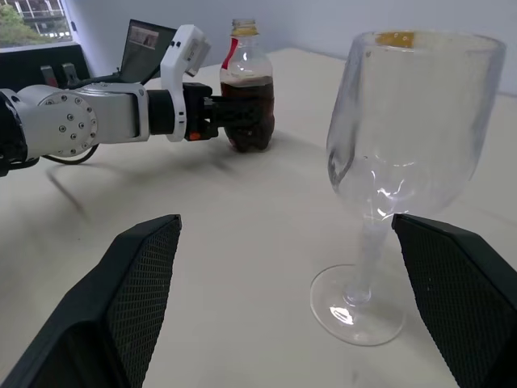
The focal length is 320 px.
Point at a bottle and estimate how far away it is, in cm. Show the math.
Location: (246, 69)
Edges: (221, 86), (272, 83)
Size in pixels = √((272 - 221)² + (86 - 83)²) = 51 px
Actual size ≈ 6.4 cm
Distance from the camera = focal length · actual size / size in pixels = 320 · 6.4 / 51 = 40.2 cm
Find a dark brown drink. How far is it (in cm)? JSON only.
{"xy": [254, 137], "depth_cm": 40.7}
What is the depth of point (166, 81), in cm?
34.6
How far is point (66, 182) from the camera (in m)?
0.373
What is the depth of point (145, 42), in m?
0.906
